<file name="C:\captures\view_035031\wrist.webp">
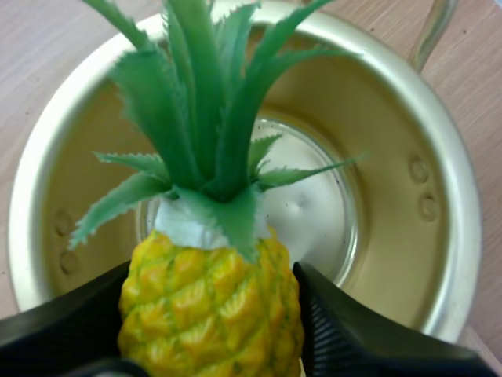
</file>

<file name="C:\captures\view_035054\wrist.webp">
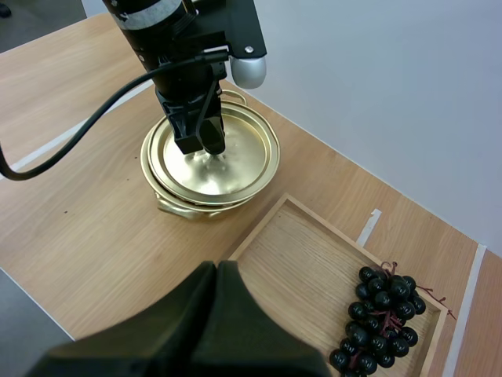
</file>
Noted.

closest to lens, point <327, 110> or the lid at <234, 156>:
lid at <234, 156>
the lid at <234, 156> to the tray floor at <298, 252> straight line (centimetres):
15
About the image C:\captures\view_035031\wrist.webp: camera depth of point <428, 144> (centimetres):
10
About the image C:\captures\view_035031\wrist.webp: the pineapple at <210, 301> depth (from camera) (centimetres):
7
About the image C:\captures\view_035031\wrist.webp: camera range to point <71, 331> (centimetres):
7
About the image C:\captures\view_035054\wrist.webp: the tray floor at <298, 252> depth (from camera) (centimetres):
41
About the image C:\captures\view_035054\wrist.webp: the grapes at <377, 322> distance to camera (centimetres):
34
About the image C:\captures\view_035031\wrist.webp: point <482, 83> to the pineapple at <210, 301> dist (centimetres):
20
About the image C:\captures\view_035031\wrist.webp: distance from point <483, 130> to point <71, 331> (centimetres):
22
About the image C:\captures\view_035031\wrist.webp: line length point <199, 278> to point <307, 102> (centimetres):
11
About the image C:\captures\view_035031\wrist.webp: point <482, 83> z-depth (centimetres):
18
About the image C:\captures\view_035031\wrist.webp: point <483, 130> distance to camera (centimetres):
18
